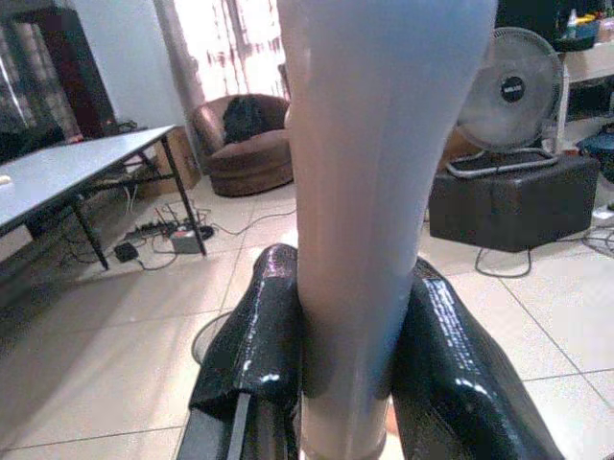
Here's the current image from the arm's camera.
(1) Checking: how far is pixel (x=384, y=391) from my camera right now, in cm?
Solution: It's roughly 7.9 cm from the lens.
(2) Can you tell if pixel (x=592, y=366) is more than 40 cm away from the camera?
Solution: Yes
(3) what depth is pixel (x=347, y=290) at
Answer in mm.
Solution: I'd say 61 mm.
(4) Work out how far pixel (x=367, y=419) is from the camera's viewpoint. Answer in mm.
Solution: I'd say 83 mm.
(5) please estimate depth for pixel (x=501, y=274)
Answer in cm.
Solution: The camera is 134.9 cm from pixel (x=501, y=274).
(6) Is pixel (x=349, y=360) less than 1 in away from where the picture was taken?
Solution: No
